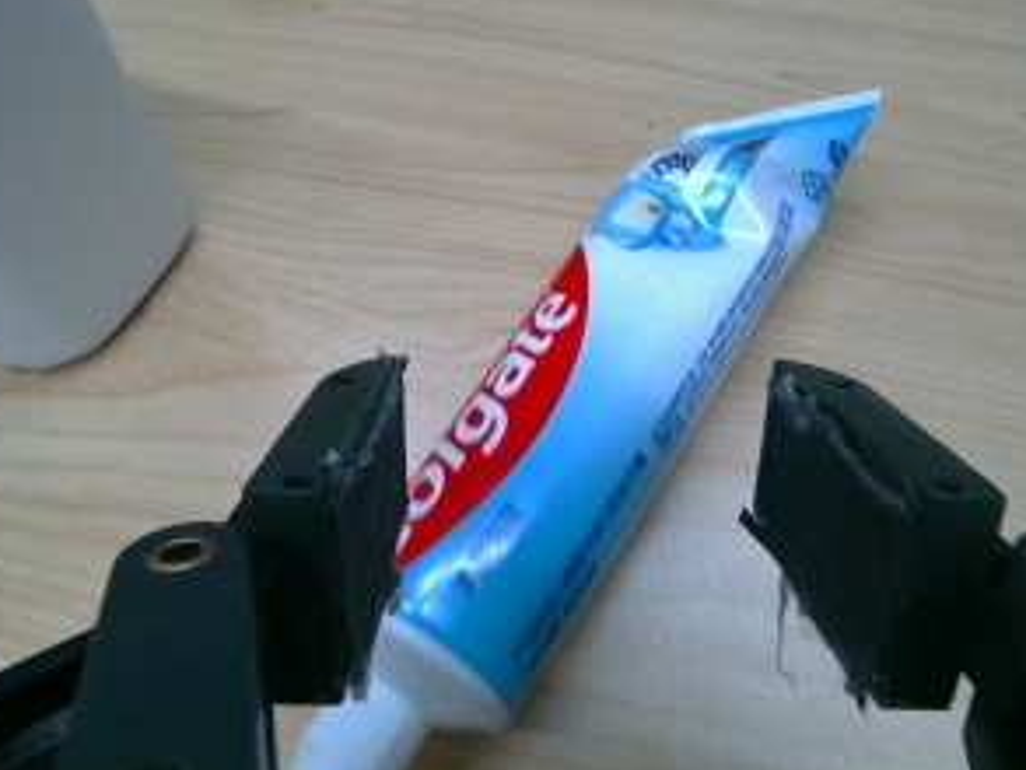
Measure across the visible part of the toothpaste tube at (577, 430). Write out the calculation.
Actual span ≈ 3.9 cm
Opposite edges: (488, 373), (656, 481)
Span in pixels = √((656 - 488)² + (481 - 373)²) = 200 px
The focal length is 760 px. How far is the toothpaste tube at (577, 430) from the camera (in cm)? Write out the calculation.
Distance = focal length × actual span / span in pixels = 760 × 3.9 / 200 = 14.8 cm
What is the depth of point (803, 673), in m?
0.148
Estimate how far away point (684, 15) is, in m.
0.279
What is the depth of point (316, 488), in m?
0.072
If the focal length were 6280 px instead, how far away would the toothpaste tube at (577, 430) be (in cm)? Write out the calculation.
Distance = focal length × actual span / span in pixels = 6280 × 3.9 / 200 = 122.5 cm
